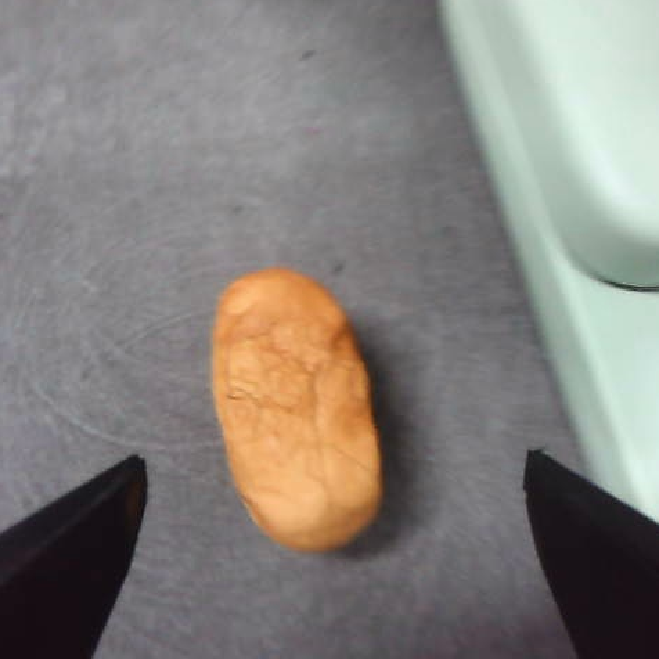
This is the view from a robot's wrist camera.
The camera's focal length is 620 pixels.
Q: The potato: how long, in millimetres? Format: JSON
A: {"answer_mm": 92}
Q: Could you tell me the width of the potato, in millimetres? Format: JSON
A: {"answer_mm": 48}
